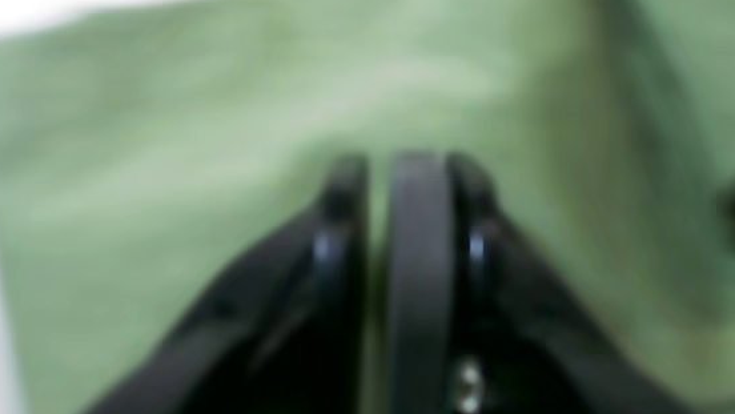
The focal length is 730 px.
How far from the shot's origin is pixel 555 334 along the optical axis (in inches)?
3.16

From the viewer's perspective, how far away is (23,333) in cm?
13.9

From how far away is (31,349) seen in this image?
0.454ft

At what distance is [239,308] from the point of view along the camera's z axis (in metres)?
0.084

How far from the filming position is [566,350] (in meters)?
0.077

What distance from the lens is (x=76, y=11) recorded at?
0.158 m

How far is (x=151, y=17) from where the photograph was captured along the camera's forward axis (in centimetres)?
15.7
